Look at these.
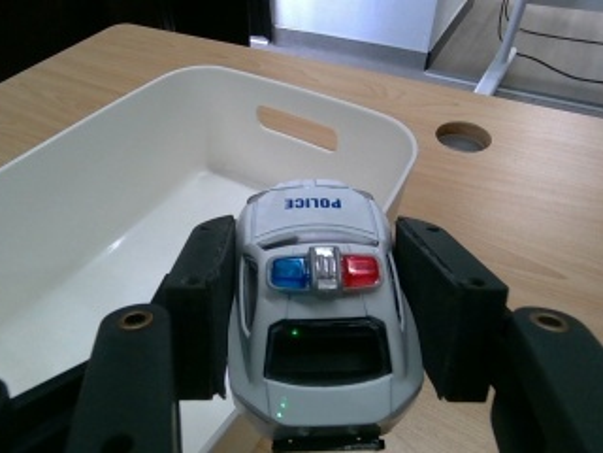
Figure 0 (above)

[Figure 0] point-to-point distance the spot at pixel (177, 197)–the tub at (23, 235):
0.121 m
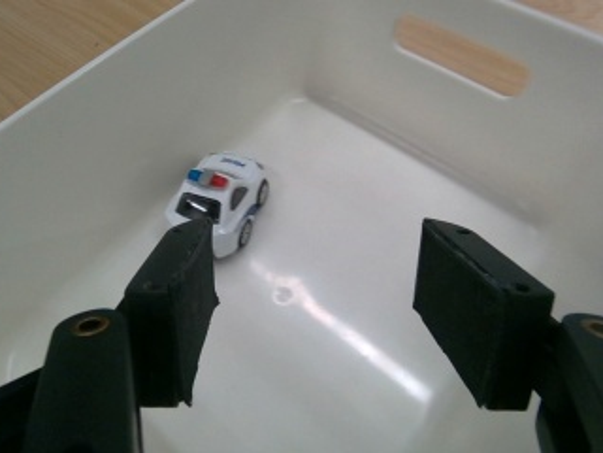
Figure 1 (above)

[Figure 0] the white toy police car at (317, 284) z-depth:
0.083 m
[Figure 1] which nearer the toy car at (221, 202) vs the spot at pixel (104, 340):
the spot at pixel (104, 340)
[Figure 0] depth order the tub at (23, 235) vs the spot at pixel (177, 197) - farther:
the spot at pixel (177, 197)
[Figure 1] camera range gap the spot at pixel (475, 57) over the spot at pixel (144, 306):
0.231 m
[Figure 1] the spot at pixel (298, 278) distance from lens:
0.217 m
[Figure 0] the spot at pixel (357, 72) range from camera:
0.486 m
